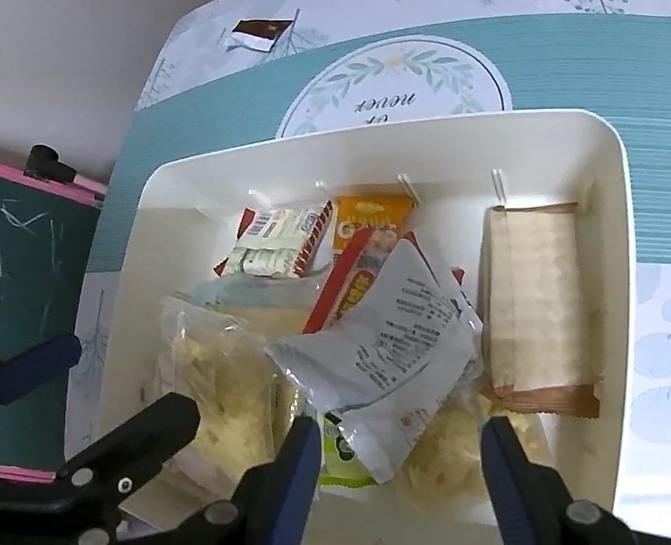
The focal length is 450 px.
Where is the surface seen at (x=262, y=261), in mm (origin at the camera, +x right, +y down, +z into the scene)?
(-50, -8, 304)

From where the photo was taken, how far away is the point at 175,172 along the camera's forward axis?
310 millimetres

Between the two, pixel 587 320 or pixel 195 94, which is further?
pixel 195 94

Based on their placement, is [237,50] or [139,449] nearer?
[139,449]

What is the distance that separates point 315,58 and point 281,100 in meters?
0.055

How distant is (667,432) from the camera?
0.185 meters

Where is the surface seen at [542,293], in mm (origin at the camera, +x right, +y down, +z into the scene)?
(111, 10, 221)

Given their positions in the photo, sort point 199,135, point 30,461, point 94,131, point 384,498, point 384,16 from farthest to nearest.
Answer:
point 94,131
point 30,461
point 199,135
point 384,16
point 384,498

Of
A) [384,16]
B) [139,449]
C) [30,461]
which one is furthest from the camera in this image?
[30,461]

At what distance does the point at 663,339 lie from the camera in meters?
0.202

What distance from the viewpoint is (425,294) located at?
21.0 centimetres

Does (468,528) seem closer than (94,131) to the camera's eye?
Yes

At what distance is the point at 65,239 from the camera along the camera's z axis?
26.61 inches

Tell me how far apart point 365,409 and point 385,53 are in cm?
31.3

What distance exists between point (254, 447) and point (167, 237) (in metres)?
0.191

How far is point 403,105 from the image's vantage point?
33.5 centimetres

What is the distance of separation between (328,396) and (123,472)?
106 mm

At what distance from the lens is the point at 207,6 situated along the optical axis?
567 mm

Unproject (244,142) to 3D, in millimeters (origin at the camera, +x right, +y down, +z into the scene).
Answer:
(-89, -124, 409)

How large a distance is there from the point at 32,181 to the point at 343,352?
719 mm

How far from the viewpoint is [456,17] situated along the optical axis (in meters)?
0.343

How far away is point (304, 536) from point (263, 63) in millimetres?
442

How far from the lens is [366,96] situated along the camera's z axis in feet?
1.167
